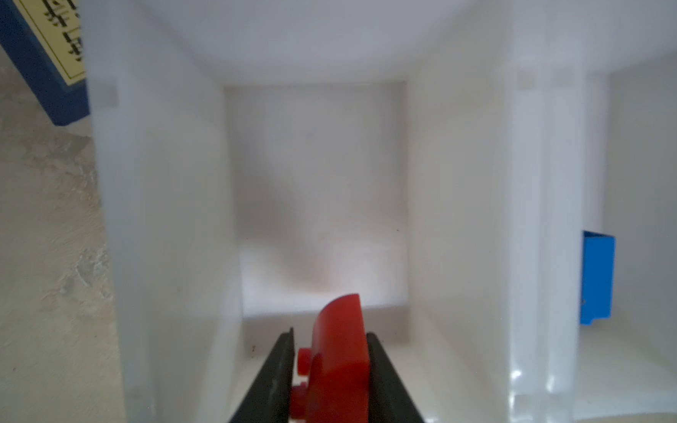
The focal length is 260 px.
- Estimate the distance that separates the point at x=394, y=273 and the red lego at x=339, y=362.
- approximately 8.4 centimeters
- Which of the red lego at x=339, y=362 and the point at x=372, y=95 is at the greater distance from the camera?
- the point at x=372, y=95
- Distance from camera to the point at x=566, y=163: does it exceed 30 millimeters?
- yes
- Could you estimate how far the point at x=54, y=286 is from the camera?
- approximately 14.0 centimeters
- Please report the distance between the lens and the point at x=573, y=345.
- approximately 7.7 centimeters
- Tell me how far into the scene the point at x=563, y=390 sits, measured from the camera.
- approximately 7.9 centimeters
